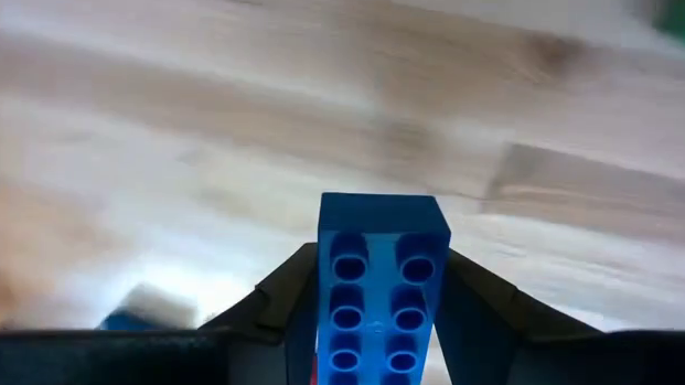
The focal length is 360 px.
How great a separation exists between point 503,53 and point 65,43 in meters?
0.22

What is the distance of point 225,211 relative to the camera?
22.9cm

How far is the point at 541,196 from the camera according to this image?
17.2cm

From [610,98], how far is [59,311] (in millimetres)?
499

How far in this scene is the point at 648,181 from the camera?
0.512 feet

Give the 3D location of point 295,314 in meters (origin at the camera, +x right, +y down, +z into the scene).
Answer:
(-0.008, 0.022, 0.064)

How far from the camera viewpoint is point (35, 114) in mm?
222

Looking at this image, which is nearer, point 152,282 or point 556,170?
point 556,170

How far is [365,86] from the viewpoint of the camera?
0.16m

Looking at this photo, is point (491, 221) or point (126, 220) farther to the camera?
point (126, 220)

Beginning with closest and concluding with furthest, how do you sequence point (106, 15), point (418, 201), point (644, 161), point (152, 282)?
point (418, 201) → point (644, 161) → point (106, 15) → point (152, 282)

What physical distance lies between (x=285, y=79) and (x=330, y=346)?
0.12 metres

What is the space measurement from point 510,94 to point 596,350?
0.426 feet

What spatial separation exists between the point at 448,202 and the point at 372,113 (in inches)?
2.42

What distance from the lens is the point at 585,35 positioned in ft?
0.43

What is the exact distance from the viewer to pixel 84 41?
0.604ft

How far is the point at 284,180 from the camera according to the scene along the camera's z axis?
0.668 feet

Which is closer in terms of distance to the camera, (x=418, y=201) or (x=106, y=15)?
(x=418, y=201)

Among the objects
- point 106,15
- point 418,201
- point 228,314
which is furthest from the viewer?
point 106,15

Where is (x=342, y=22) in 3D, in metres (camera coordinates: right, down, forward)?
(0.000, -0.071, 0.150)

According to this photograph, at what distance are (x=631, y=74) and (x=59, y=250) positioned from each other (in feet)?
1.33

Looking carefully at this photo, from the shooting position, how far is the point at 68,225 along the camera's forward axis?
0.922 ft

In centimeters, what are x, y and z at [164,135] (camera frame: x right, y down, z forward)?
(-10.3, -3.3, 20.6)
